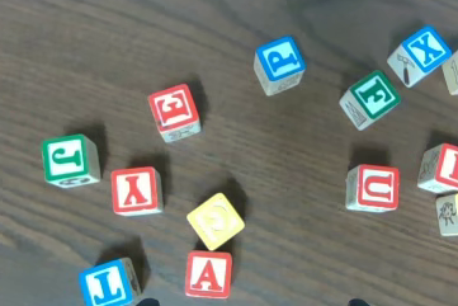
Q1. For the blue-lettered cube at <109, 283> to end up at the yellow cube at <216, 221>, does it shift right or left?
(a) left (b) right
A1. b

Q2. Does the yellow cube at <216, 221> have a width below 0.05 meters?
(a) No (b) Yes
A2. b

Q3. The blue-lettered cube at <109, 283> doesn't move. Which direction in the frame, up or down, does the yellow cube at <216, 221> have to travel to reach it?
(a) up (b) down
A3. b

